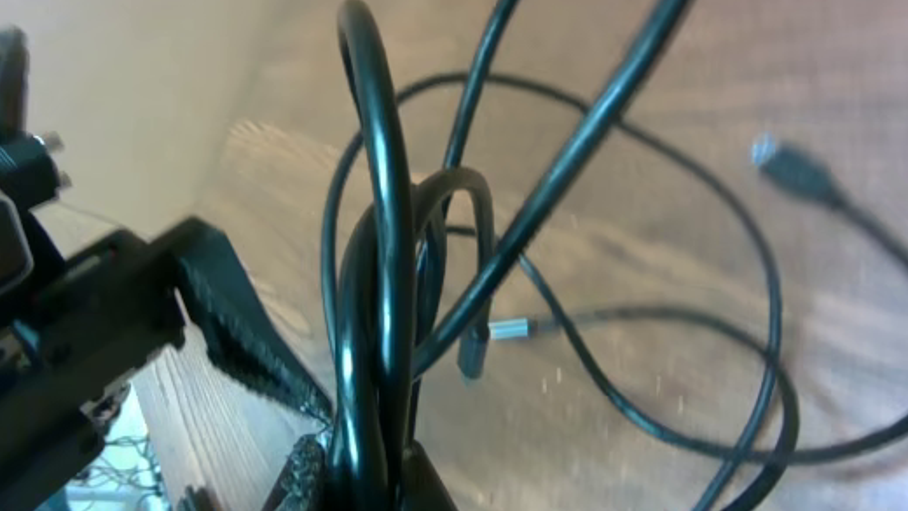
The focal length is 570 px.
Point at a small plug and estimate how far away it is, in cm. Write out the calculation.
Pixel: (786, 164)
Edge pixels: (756, 140), (837, 206)
Span in the image = √((837 − 756)² + (206 − 140)²) = 104 px
True span ≈ 4.7 cm
Distance from the camera = focal length × true span ÷ span in the image = 570 × 4.7 ÷ 104 = 25.8 cm
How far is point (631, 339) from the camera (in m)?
0.28
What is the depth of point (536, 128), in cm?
37.9
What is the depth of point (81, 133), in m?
0.78
